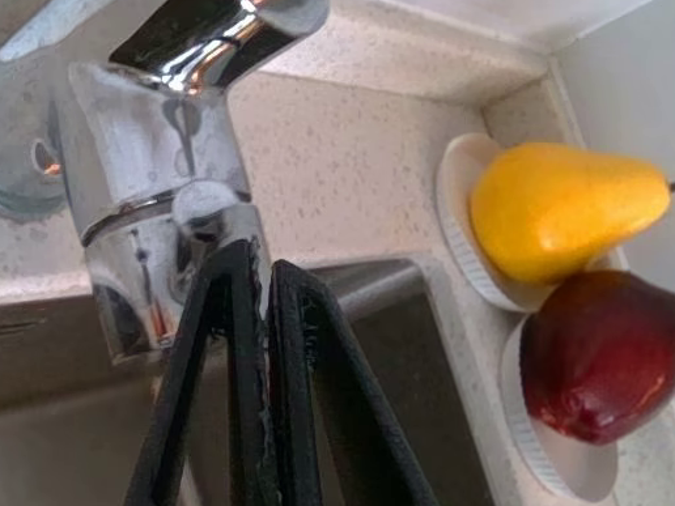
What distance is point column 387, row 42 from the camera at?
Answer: I'd estimate 39.5 cm.
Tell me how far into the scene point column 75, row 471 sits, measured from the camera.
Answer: It's about 46.0 cm away.
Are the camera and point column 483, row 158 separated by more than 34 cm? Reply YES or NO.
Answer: YES
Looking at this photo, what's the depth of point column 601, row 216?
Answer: 44.9 cm or so.
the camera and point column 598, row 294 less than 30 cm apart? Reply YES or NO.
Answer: NO
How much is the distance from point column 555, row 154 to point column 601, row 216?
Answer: Somewhere around 4.1 cm.
